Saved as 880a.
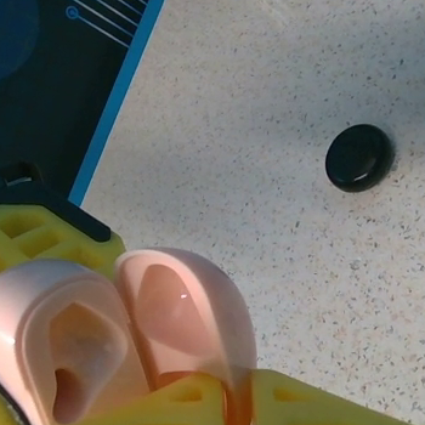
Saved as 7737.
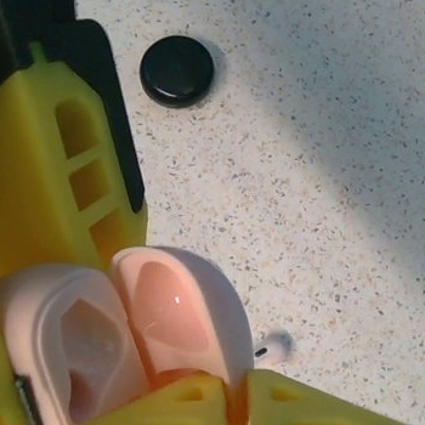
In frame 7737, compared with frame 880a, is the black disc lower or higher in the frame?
higher
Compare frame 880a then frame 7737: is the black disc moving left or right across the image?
left
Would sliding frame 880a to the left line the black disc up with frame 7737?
yes
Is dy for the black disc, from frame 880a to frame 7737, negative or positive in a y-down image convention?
negative
